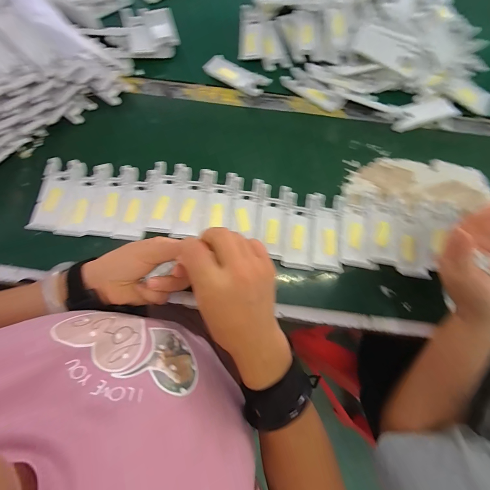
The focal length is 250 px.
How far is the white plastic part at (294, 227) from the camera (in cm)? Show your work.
Edges: (295, 194), (295, 268)
True size ~ 10.4 cm
Size in the image = 268 - 194 = 74 px
Distance = focal length * true size / size in the image = 250 * 10.4 / 74 = 35.1 cm
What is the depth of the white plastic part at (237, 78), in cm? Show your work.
Edges: (205, 63), (263, 91)
True size ~ 10.9 cm
Size in the image = sqrt((263 - 205)**2 + (91 - 63)**2) = 64 px
Distance = focal length * true size / size in the image = 250 * 10.9 / 64 = 42.6 cm
